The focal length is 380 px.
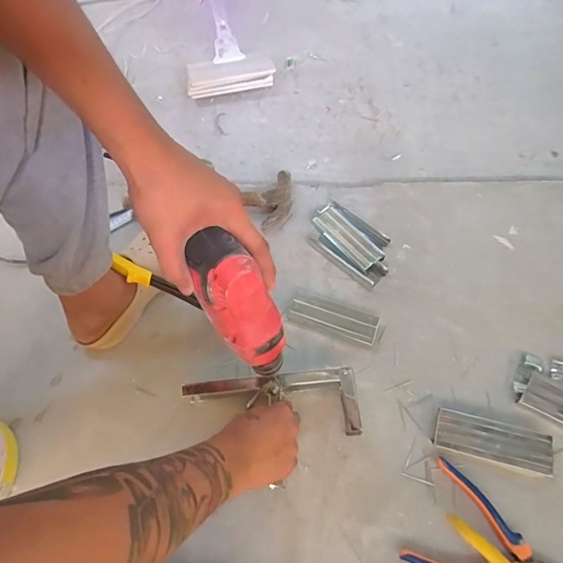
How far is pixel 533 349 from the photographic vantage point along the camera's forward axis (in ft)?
1.92

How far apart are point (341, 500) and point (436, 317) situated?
0.31m

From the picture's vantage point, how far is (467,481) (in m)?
0.49

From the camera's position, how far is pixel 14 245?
0.71 metres

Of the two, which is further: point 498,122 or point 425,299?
point 498,122

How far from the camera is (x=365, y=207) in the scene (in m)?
0.73

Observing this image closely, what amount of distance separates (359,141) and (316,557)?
2.550ft

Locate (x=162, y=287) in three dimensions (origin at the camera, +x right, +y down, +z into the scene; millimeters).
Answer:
(-181, 10, 586)

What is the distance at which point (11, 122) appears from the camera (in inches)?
12.98

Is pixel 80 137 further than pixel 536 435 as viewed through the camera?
No

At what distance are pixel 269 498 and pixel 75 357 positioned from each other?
1.217 feet

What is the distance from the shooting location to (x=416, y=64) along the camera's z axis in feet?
3.28

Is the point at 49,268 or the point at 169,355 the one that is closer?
the point at 49,268

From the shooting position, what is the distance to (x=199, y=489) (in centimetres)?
30.0

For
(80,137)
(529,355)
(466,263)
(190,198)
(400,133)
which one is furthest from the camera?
(400,133)

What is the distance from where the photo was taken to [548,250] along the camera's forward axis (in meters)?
0.67

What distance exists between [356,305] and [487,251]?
25.2cm

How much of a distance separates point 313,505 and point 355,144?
71.1 cm

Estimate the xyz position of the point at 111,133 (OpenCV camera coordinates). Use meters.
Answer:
(-0.123, -0.107, 0.278)

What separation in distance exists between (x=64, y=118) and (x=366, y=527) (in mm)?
570

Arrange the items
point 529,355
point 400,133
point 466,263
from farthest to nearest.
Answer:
point 400,133, point 466,263, point 529,355

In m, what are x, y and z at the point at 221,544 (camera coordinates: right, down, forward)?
(-0.073, 0.319, 0.467)

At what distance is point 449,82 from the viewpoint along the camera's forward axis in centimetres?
95.6
